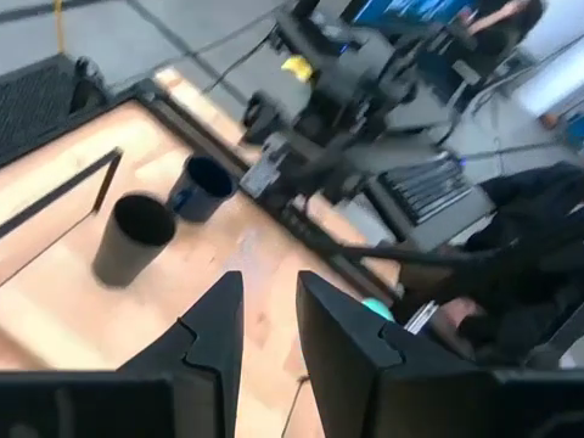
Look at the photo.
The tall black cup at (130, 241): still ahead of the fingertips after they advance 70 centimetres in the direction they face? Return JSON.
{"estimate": false}
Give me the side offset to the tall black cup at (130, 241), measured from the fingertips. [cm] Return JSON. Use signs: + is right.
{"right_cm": -12.4}
